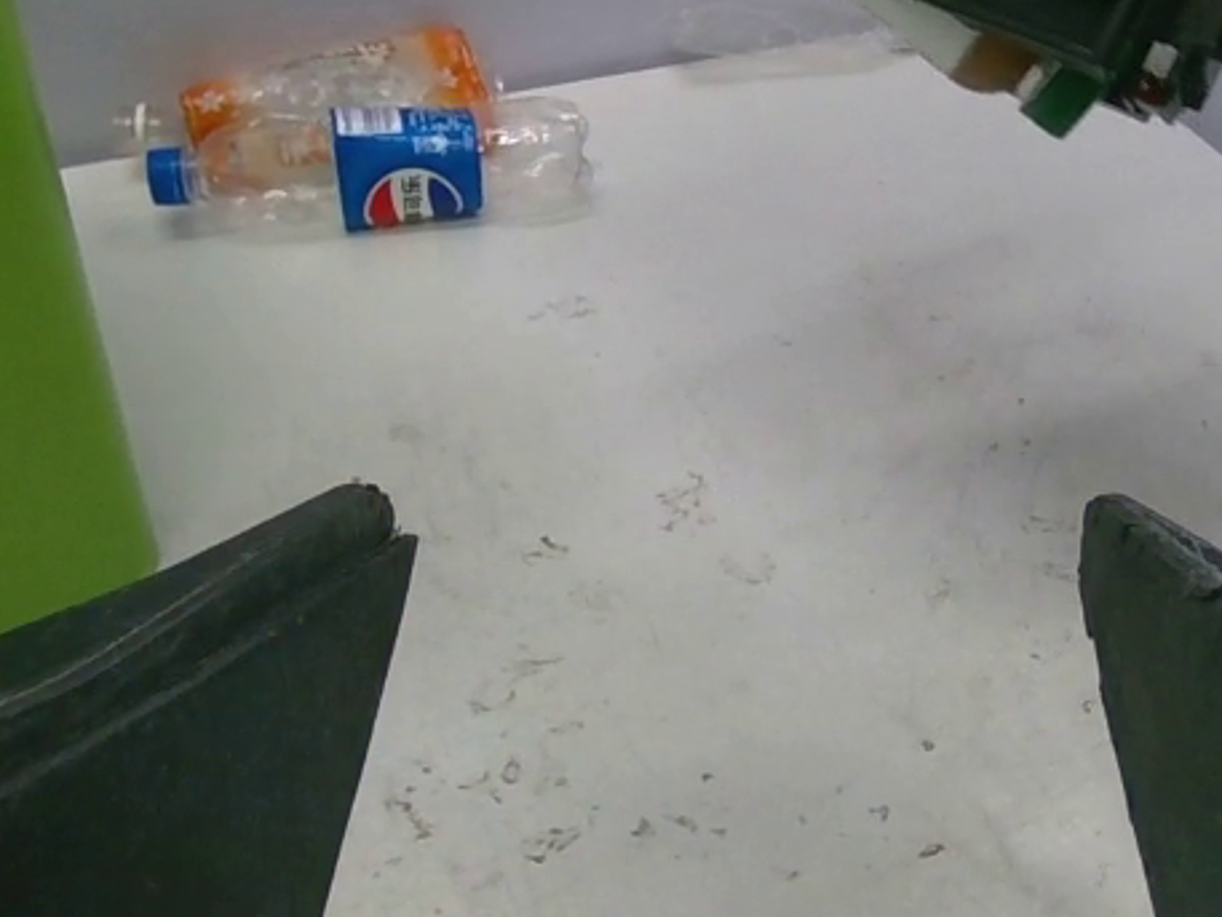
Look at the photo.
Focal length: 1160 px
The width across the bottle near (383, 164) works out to 65 mm.
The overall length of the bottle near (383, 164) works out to 239 mm.
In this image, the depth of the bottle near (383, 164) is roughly 622 mm.
